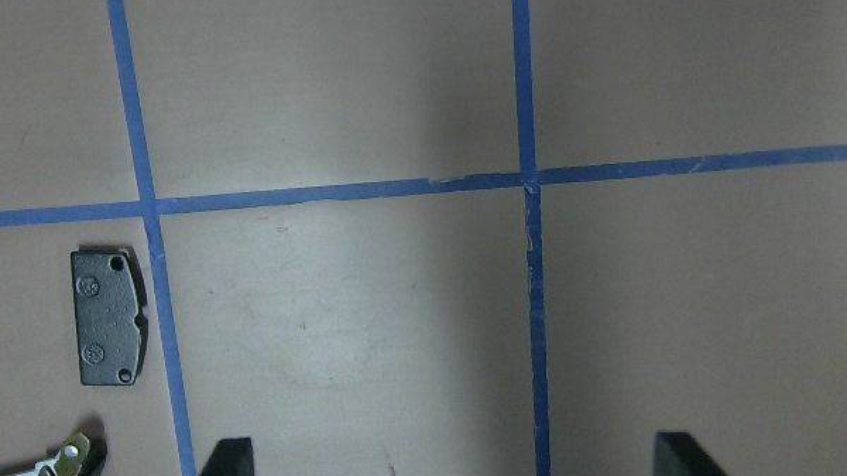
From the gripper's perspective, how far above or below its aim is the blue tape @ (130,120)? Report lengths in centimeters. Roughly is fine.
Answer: Up: 9 cm
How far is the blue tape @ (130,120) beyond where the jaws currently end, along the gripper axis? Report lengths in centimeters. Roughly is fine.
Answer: 25 cm
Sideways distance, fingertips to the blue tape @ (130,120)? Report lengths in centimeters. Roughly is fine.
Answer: Left: 18 cm
